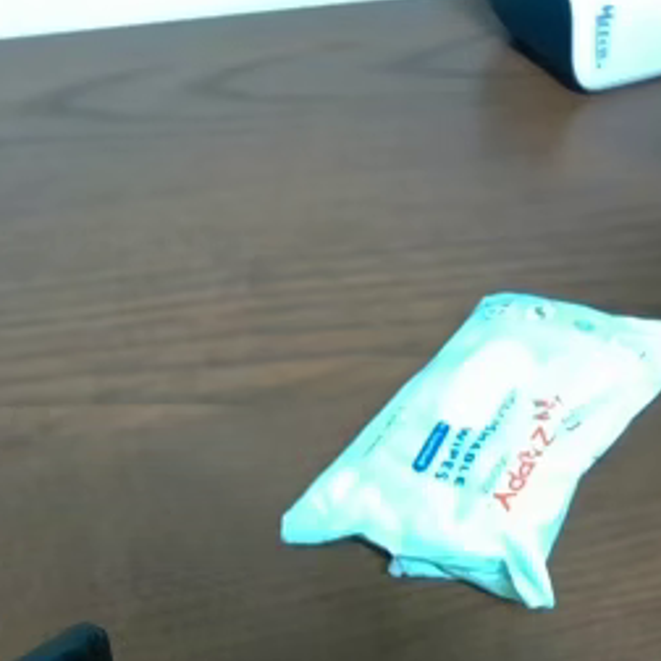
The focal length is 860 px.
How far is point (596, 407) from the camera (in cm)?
25.7
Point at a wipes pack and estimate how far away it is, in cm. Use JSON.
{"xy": [449, 486], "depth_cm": 24.4}
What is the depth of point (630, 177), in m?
0.41
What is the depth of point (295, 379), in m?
0.31
